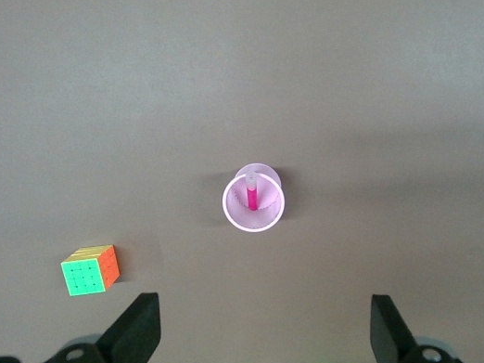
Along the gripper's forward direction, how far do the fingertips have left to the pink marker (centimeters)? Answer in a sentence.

Ignoring sideways offset, the pink marker is ahead of the fingertips along the gripper's axis by 35.3 centimeters.

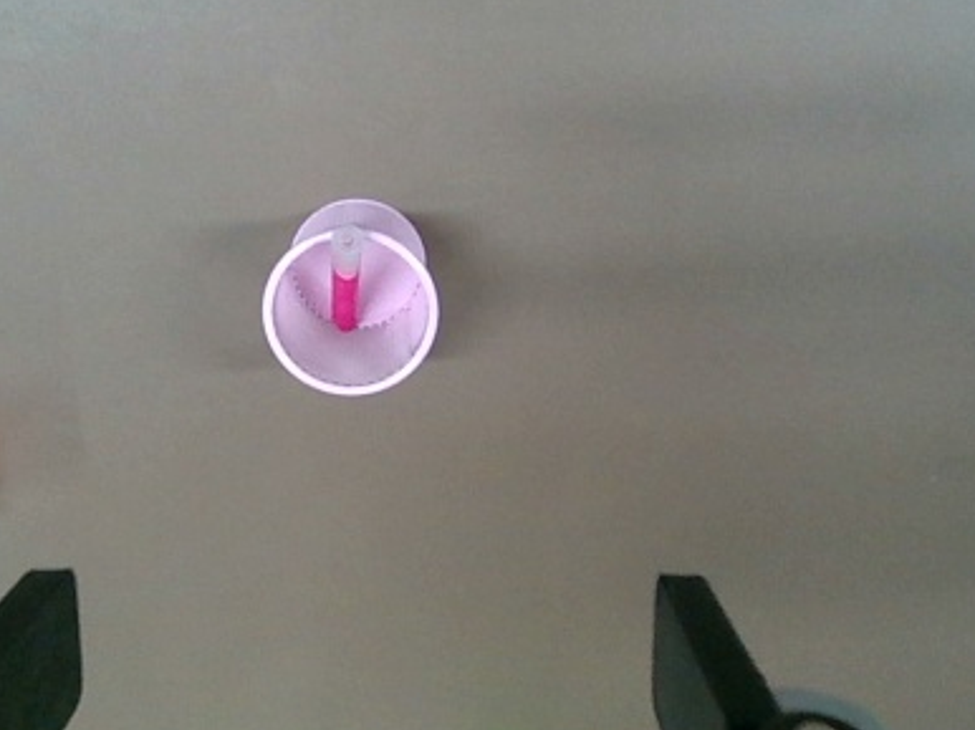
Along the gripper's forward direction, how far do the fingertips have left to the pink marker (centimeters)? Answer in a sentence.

Ignoring sideways offset, the pink marker is ahead of the fingertips along the gripper's axis by 33.6 centimeters.

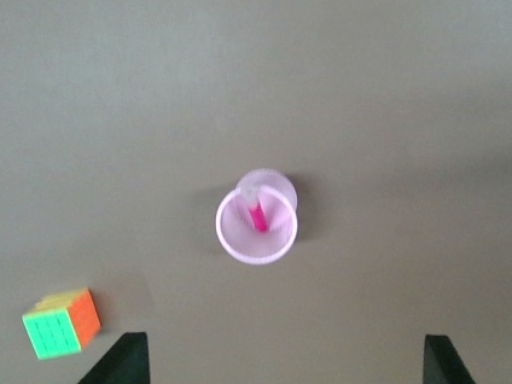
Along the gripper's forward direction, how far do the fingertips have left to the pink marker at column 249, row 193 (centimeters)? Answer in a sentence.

Ignoring sideways offset, the pink marker at column 249, row 193 is ahead of the fingertips along the gripper's axis by 34.3 centimeters.

